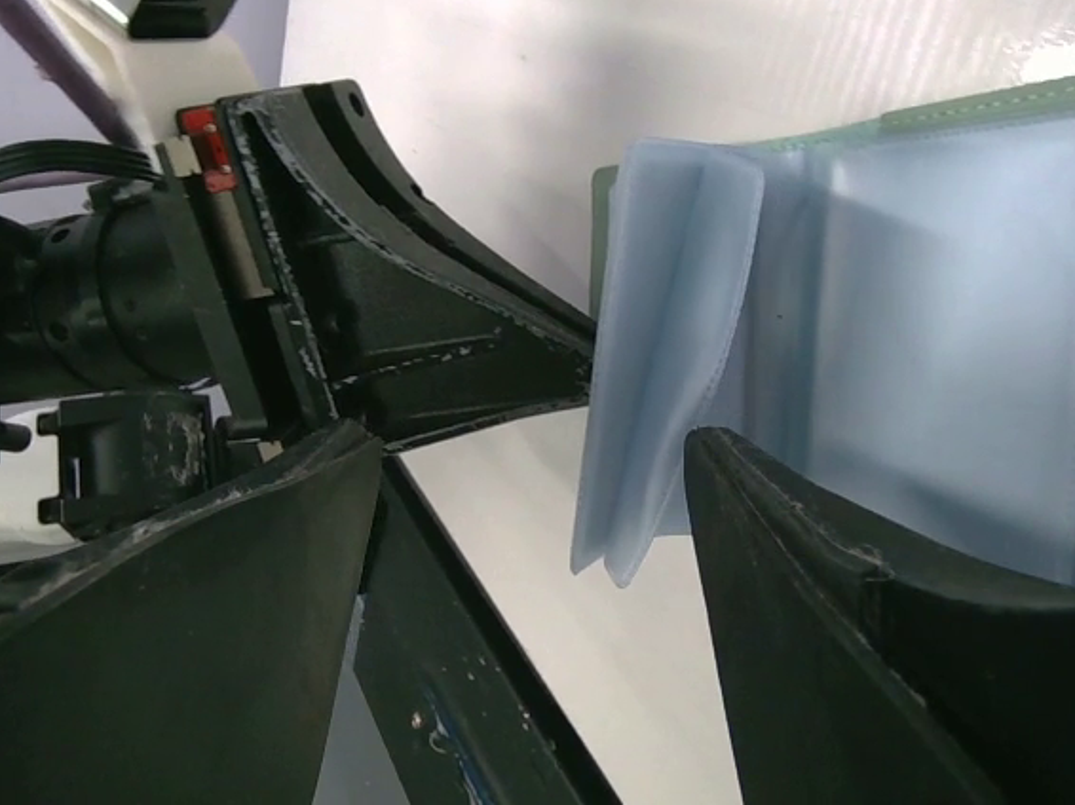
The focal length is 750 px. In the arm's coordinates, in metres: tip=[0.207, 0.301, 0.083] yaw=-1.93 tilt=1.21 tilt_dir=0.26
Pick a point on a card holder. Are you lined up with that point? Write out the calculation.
Card holder: pixel (924, 325)
Going straight down, the gripper lands at: (590, 431)
Offset right in the image ~ 0.040 m
Offset up in the image ~ 0.022 m
Image right, in the arm's axes = (cos(yaw), sin(yaw)) = (cos(-1.93), sin(-1.93)) = (-0.352, -0.936)
Image up, in the arm's axes = (-sin(yaw), cos(yaw)) = (0.936, -0.352)
Move = offset right * image right + offset up * image up = 0.040 * (-0.352, -0.936) + 0.022 * (0.936, -0.352) = (0.007, -0.045) m
New position = tip + move = (0.207, 0.301) + (0.007, -0.045) = (0.214, 0.256) m
Distance to move = sqrt(0.007**2 + (-0.045)**2) = 0.046 m
Lined up (within 0.02 m)? 0.046 >= 0.02, so no
